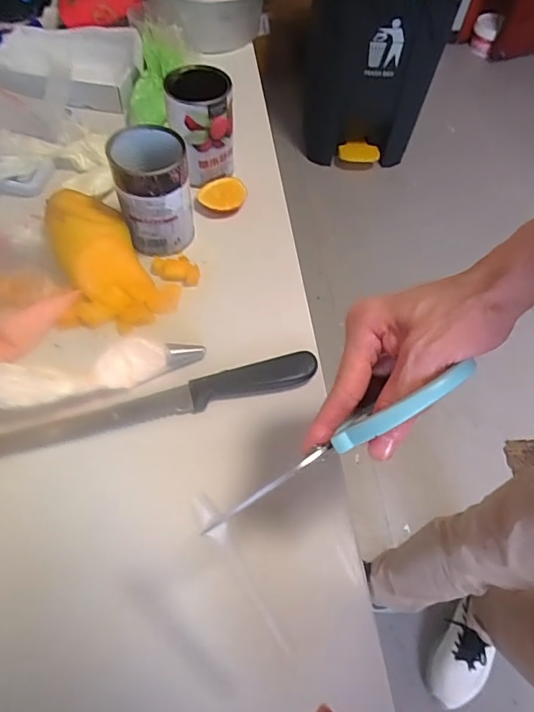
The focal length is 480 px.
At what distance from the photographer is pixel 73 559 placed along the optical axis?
35.8 centimetres

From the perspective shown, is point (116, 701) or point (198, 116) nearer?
point (116, 701)

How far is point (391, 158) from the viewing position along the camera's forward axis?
1.92m

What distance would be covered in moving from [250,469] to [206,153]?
1.174 ft

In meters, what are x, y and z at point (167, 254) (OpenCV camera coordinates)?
(-0.109, -0.112, 0.520)

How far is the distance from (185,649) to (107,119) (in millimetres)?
632

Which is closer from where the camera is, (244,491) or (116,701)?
(116,701)

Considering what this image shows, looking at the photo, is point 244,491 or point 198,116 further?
point 198,116

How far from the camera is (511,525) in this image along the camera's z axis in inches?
23.63

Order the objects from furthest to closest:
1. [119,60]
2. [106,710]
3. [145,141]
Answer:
[119,60]
[145,141]
[106,710]

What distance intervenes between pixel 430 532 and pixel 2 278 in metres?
0.75

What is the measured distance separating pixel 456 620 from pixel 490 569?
16.88 inches

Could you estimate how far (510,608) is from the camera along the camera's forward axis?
2.762 feet

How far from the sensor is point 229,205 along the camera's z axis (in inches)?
21.54

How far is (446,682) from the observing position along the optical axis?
96.6 cm

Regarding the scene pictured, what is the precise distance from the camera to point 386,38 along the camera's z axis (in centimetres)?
148.7

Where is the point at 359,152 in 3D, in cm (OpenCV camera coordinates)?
(35.2, -77.5, 178.3)

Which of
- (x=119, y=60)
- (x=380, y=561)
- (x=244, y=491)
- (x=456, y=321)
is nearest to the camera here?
(x=456, y=321)

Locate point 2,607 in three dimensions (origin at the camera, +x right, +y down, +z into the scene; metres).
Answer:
(-0.184, 0.174, 0.337)

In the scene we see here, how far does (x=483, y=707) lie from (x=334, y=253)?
1634 mm

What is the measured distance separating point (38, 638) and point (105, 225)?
349 mm

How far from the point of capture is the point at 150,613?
1.151 ft

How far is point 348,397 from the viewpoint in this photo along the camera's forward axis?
288 millimetres
